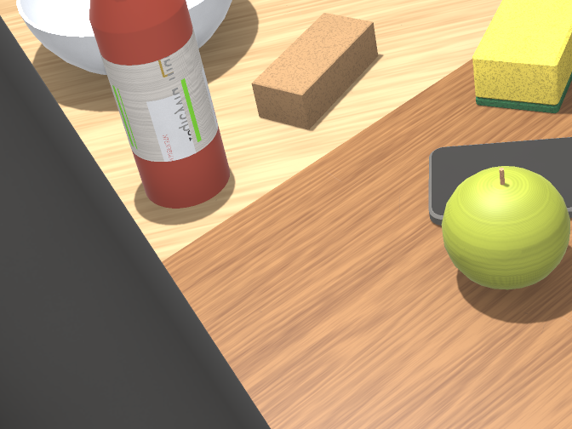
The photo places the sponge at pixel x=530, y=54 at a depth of 76.0 cm.
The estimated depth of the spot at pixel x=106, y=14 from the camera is 67.9 cm.
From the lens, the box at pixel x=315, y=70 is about 80.8 cm away.
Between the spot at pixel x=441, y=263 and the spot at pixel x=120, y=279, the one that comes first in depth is the spot at pixel x=120, y=279.
